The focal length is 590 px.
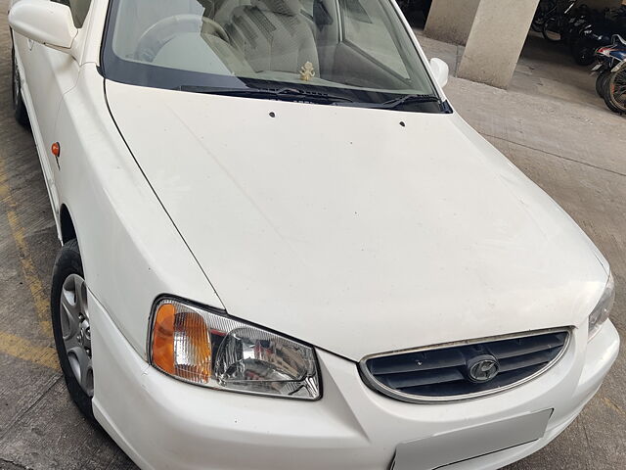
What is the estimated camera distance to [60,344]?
2191 mm

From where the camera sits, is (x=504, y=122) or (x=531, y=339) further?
(x=504, y=122)

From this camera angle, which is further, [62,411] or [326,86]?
[326,86]

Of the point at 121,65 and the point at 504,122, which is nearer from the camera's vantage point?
the point at 121,65

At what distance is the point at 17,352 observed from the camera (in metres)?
2.38

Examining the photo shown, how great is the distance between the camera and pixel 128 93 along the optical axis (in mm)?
2098

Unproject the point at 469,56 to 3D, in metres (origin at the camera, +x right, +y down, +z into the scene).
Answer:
(2.25, -2.55, 8.48)

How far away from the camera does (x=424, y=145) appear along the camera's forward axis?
2391 mm

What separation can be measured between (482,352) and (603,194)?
4.46 meters

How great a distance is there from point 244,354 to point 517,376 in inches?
32.0

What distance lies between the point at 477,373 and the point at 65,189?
1513mm

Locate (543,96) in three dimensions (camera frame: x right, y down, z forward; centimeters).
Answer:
(339, -204, 872)

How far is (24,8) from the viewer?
2332 mm

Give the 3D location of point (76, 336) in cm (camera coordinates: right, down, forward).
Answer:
(-81, 35, 204)

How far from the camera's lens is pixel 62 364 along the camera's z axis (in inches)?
85.3

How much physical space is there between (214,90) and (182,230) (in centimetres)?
84

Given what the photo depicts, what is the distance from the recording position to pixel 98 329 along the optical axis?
163 cm

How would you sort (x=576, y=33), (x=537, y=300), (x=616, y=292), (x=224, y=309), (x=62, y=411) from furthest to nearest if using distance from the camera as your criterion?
(x=576, y=33), (x=616, y=292), (x=62, y=411), (x=537, y=300), (x=224, y=309)

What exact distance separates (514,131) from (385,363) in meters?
5.81

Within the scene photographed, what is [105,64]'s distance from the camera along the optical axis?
7.15 ft

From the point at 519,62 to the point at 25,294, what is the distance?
10459 mm

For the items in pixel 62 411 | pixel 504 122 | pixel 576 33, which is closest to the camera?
pixel 62 411

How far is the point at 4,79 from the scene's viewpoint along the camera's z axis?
5.09m
